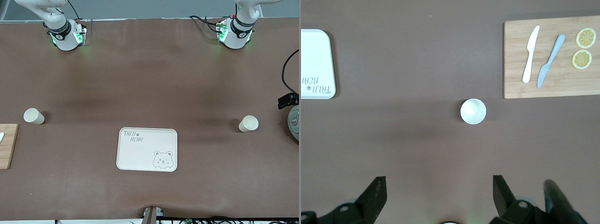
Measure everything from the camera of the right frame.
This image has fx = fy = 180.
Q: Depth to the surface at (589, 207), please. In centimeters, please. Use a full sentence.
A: From the viewpoint of this photo, the surface at (589, 207) is 67.9 centimeters away.
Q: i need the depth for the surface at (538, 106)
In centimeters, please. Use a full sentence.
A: The surface at (538, 106) appears at a camera distance of 60.8 centimeters.
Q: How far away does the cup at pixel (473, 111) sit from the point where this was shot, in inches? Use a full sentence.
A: Relative to the camera, the cup at pixel (473, 111) sits at a depth of 23.9 inches.
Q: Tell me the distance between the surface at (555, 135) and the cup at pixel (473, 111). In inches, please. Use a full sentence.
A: The Euclidean distance from the surface at (555, 135) to the cup at pixel (473, 111) measures 11.9 inches.
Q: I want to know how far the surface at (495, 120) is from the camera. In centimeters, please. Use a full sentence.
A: From the lens, the surface at (495, 120) is about 62.2 centimeters away.
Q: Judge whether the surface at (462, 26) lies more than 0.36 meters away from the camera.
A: Yes.
